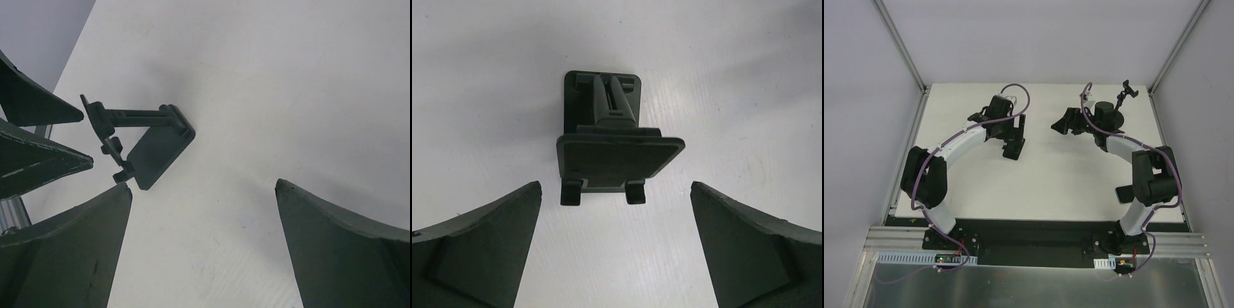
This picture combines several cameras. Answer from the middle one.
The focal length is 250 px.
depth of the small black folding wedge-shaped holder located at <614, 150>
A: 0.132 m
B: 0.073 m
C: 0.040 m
A

